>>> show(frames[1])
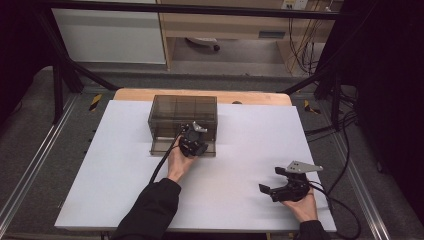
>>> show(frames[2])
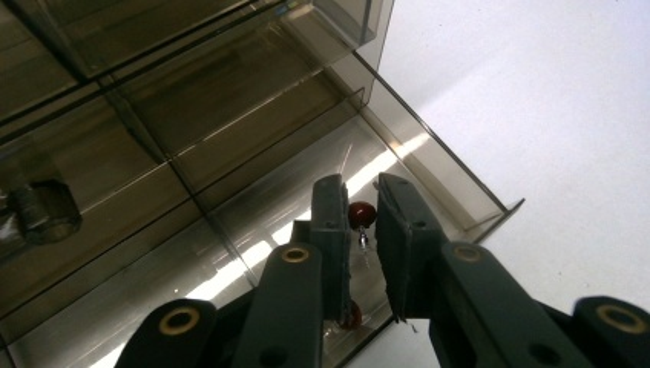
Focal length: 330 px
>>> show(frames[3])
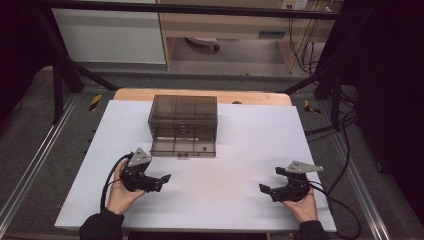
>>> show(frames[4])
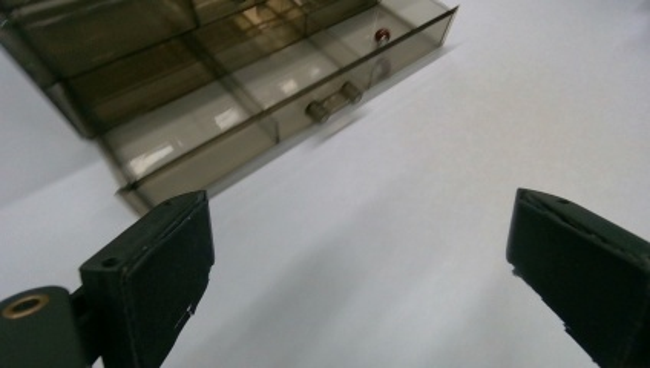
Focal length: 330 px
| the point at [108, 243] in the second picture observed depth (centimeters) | 9.8 |
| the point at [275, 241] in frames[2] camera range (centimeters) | 12.1 |
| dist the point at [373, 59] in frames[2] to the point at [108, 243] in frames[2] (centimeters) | 10.4 |
